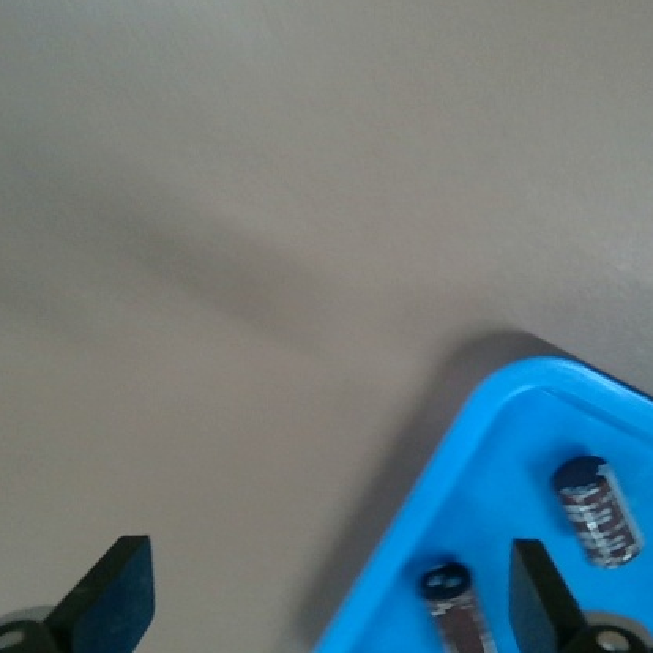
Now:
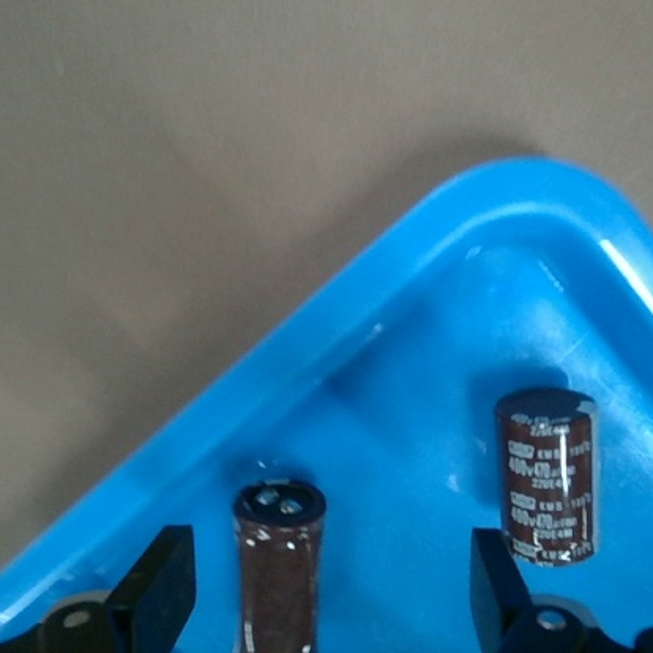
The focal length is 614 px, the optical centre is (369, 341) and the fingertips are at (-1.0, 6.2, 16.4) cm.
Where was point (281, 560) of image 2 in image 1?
[459, 618]
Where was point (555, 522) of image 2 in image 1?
[611, 541]
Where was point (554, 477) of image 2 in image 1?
[599, 517]
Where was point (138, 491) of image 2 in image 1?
[364, 603]
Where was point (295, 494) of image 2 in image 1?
[453, 572]
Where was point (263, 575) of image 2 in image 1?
[453, 629]
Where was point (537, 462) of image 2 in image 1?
[585, 513]
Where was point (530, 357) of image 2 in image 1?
[561, 444]
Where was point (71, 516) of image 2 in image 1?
[331, 633]
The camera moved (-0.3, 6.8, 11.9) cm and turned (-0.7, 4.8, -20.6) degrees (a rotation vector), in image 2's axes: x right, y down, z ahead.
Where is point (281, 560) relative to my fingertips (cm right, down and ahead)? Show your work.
Match in image 1: (459, 618)
Lens distortion: small
Without the rotation = (459, 618) rotated by (0.7, -4.8, 20.6) degrees = (307, 613)
Shift in y = 613 - 560 = 53 px
Pixels from centre = 613 - 341 = 272 px
Depth = (focal length * move down - pixels from centre * move ahead) / shift = (614 * 6.8 - 272 * 11.9) / 53 = (4175.2 - 3236.8) / 53 = 938.4 / 53 = 17.7 cm
Right of the camera = (x - centre x) * depth / focal length = (281 - 369) * 17.7 / 614 = -2.5 cm
Down from the camera = (y - centre y) * depth / focal length = (560 - 341) * 17.7 / 614 = 6.3 cm
Offset = (right, down, depth) - fingertips = (-2.5, 6.3, 17.7) - (-1.0, 6.2, 16.4) = (-1.5, 0.1, 1.3) cm
Between the fingers? maybe
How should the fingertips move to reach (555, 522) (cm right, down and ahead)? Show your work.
Match in image 1: (611, 541)
Lens distortion: small
Without the rotation = (611, 541) rotated by (0.7, -4.8, 20.6) degrees = (472, 590)
Shift in x = 472 - 555 = -83 px
Pixels from centre = 472 - 369 = 103 px
Depth = (focal length * move right - pixels from centre * move ahead) / shift = (614 * (-0.3) - 103 * 11.9) / (-83) = (-184.2 - 1225.7) / (-83) = -1409.9 / (-83) = 17.0 cm
Right of the camera = (x - centre x) * depth / focal length = (555 - 369) * 17.0 / 614 = 5.1 cm
Down from the camera = (y - centre y) * depth / focal length = (522 - 341) * 17.0 / 614 = 5.0 cm
Offset = (right, down, depth) - fingertips = (5.1, 5.0, 17.0) - (-1.0, 6.2, 16.4) = (6.1, -1.2, 0.6) cm
Between the fingers? no
